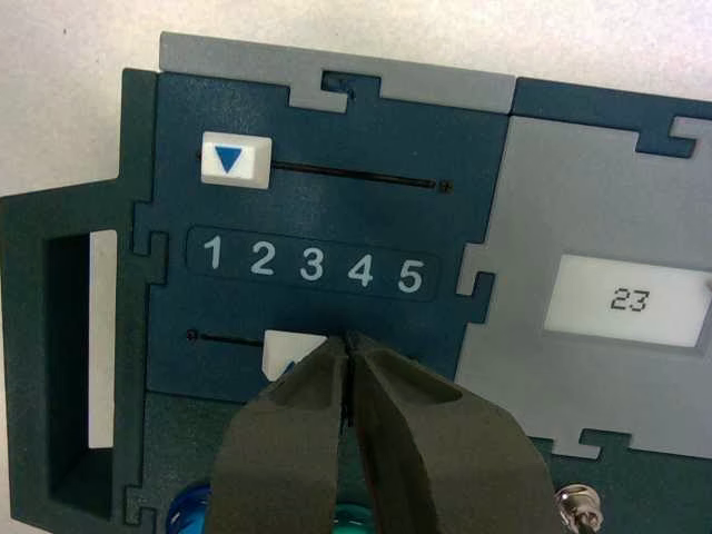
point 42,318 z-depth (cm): 14.4
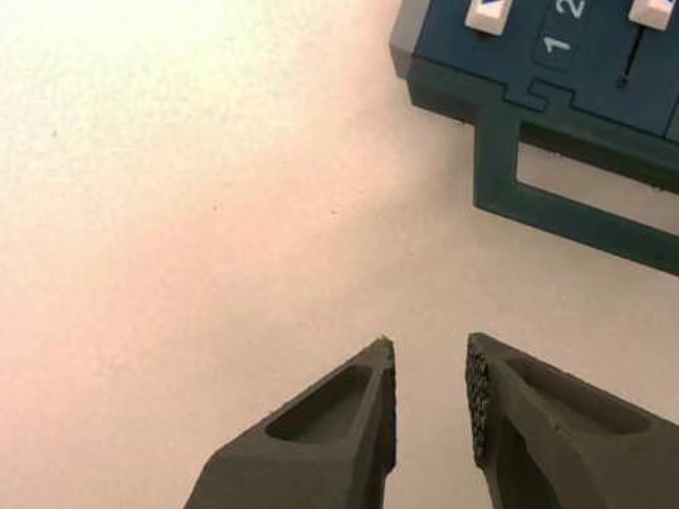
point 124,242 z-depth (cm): 36.4
